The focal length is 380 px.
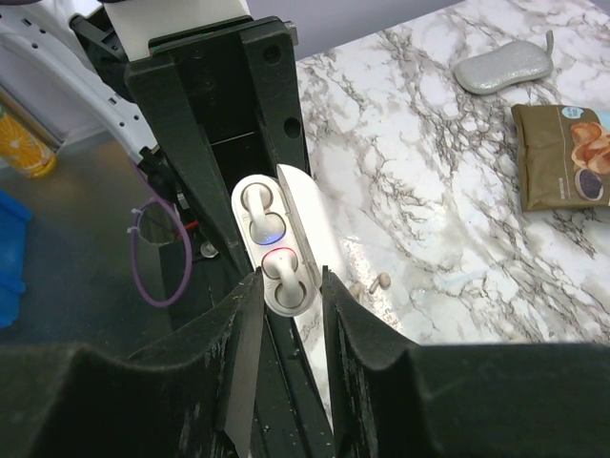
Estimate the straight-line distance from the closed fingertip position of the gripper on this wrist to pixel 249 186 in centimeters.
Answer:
4.9

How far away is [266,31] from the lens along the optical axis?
0.521 feet

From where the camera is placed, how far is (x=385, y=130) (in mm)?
610

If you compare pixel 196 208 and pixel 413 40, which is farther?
pixel 413 40

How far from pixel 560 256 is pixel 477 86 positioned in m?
0.305

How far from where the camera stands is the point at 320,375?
1.455ft

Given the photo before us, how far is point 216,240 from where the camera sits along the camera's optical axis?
0.185 meters

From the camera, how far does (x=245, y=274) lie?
0.569ft

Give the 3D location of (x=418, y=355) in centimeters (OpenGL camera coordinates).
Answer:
(1.0, -1.1, -3.4)

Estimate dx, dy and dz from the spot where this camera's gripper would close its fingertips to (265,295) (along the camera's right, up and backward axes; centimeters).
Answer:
(-1.3, -0.9, -1.9)

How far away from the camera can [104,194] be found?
63.4 centimetres

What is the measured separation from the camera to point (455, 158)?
56.3 centimetres

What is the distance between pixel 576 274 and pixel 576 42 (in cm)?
44.4

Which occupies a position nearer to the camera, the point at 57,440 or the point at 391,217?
the point at 57,440

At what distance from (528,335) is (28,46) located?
2.071ft

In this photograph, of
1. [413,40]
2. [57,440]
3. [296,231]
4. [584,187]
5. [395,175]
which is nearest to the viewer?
[57,440]

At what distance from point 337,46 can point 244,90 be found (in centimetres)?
67.7

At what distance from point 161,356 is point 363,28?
82.7 cm

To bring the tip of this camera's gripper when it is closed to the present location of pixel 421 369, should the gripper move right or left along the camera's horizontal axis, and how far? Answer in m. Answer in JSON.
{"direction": "right", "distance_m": 0.016}

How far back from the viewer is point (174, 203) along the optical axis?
50.5cm

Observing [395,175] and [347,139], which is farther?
[347,139]

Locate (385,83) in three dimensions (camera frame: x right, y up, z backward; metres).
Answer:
(0.138, 0.262, -0.662)

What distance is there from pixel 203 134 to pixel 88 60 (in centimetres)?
19.3

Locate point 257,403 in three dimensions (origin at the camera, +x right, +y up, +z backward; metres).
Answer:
(-0.059, -0.203, -0.440)

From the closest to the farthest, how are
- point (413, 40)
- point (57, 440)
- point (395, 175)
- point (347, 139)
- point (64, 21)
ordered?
1. point (57, 440)
2. point (64, 21)
3. point (395, 175)
4. point (347, 139)
5. point (413, 40)

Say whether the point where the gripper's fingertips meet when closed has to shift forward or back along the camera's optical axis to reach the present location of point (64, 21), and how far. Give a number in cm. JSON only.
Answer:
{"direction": "forward", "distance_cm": 12.8}

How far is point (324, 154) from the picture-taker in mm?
606
